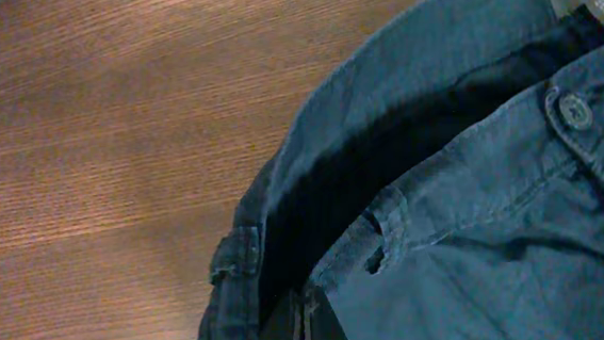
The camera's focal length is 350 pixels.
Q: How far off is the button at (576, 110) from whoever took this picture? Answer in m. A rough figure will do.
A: 0.17 m or so.
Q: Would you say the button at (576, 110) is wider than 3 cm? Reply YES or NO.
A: NO
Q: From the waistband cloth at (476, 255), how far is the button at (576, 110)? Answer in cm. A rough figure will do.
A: Close to 9 cm.
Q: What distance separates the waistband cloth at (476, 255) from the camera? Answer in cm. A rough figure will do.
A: It's 18 cm away.
